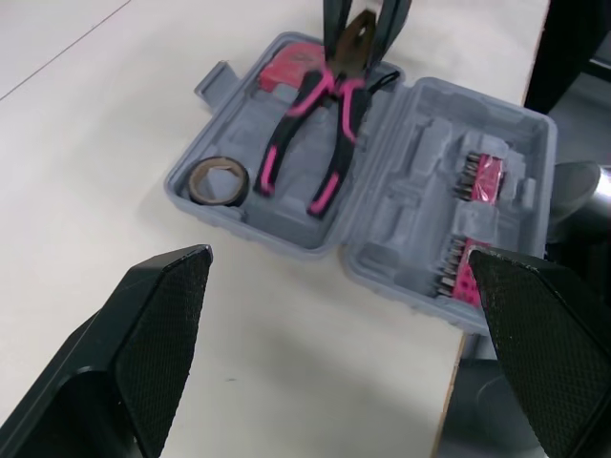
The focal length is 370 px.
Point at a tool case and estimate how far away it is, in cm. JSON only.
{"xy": [397, 214], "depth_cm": 26.3}
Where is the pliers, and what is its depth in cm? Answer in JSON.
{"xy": [355, 47], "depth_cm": 26.1}
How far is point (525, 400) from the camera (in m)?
0.08
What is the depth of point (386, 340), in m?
0.23
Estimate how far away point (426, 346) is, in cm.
22.6
